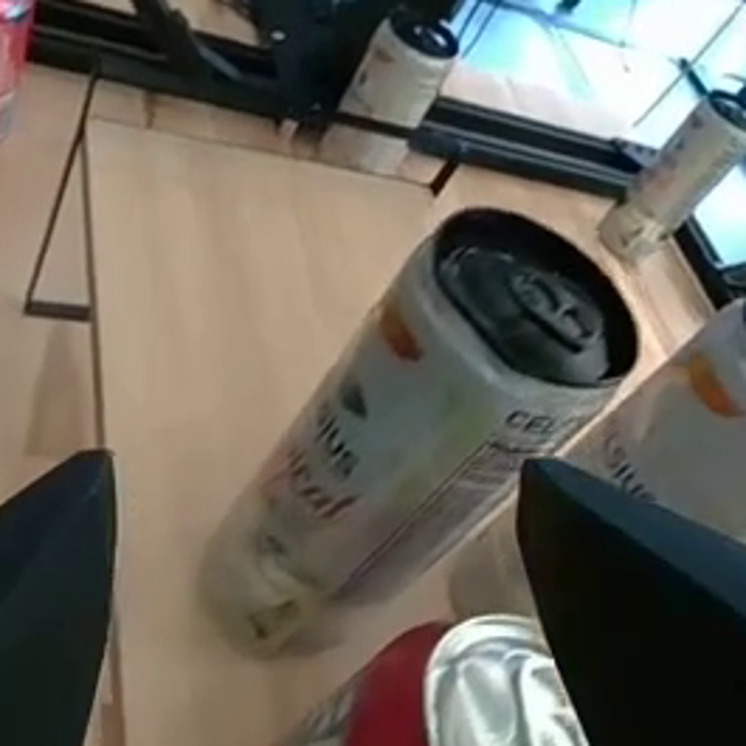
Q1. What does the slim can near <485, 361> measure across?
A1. Measured across, the slim can near <485, 361> comes to 5.3 centimetres.

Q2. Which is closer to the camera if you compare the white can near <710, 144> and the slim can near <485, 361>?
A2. Between the white can near <710, 144> and the slim can near <485, 361>, the one closer to the camera is the slim can.

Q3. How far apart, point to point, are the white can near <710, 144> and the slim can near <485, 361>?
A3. As the crow flies, the white can near <710, 144> to the slim can near <485, 361> is 66.2 centimetres.

